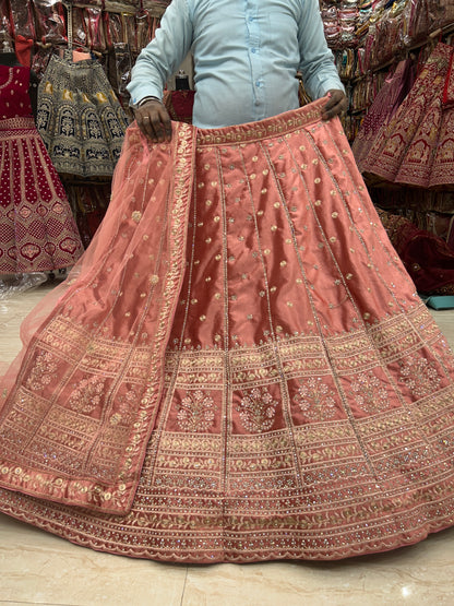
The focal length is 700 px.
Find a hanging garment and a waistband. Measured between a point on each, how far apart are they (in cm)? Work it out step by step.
Hanging garment: at (80, 118), depth ≈ 489.5 cm
Waistband: at (262, 127), depth ≈ 225.8 cm
Difference across the image ≈ 135.1 cm
Depth difference = 489.5 − 225.8 = 263.7 cm
Total distance = √(difference across the image² + depth difference²) = √(135.1² + 263.7²) = 296.3 cm
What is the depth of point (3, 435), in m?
2.011
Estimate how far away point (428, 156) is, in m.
4.132
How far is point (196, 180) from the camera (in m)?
2.262
